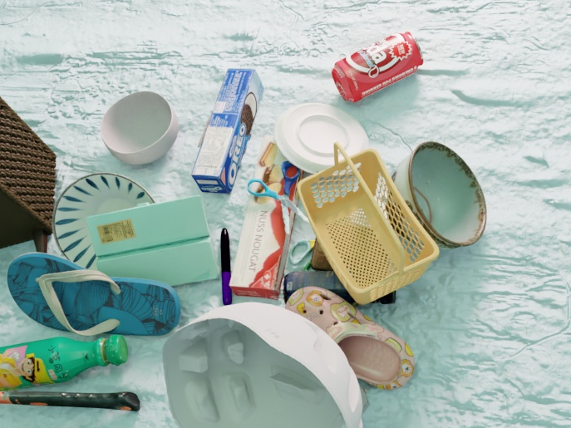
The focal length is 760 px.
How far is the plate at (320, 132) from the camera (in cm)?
123.1
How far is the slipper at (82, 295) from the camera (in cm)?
115.5
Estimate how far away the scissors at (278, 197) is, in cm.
117.3
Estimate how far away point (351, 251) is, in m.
1.090
